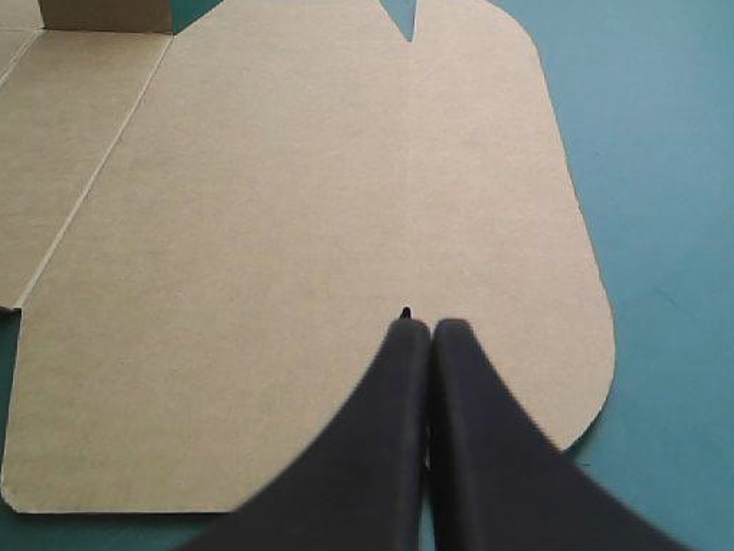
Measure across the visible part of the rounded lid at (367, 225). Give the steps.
Actual size ≈ 29.0 cm
Opposite edges: (35, 287), (573, 187)
Size in pixels = sqrt((573 - 35)^2 + (287 - 187)^2) = 547 px
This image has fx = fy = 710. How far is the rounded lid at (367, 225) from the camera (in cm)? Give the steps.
Distance = focal length * actual size / size in pixels = 710 * 29.0 / 547 = 37.6 cm
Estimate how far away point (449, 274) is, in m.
0.36
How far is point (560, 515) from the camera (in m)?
0.07
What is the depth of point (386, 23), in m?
0.58
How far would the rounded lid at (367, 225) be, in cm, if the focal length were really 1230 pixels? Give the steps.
Distance = focal length * actual size / size in pixels = 1230 * 29.0 / 547 = 65.2 cm
